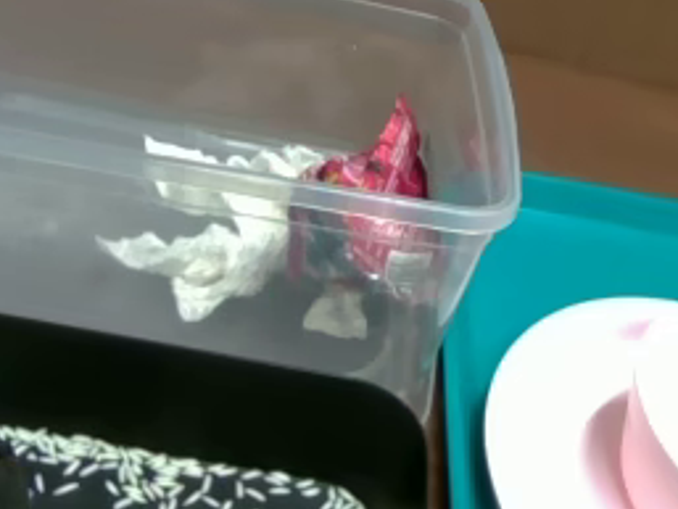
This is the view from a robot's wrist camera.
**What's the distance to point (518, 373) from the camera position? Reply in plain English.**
That's 31.5 cm.

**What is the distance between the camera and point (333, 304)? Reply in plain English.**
The depth is 28.6 cm.

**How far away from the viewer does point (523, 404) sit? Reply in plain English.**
30.7 cm, roughly.

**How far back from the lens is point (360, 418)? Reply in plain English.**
Estimated at 27.7 cm.

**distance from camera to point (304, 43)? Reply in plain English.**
I'd estimate 40.0 cm.

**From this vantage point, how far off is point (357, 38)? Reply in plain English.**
39.5 cm from the camera.

